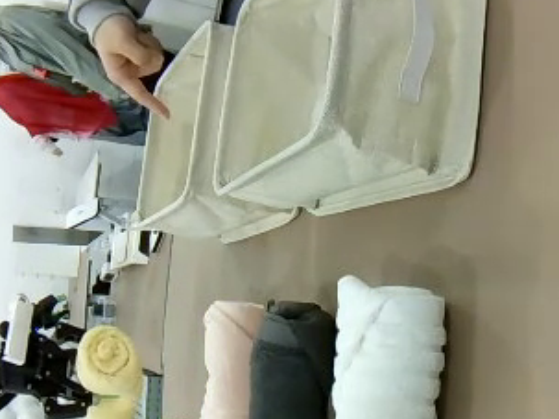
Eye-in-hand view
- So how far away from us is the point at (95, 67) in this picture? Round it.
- about 271 centimetres
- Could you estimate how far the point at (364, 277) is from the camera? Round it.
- about 62 centimetres
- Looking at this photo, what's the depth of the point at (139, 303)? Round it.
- about 266 centimetres
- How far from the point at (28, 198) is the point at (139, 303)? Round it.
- about 253 centimetres
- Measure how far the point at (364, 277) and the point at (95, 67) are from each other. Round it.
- about 236 centimetres
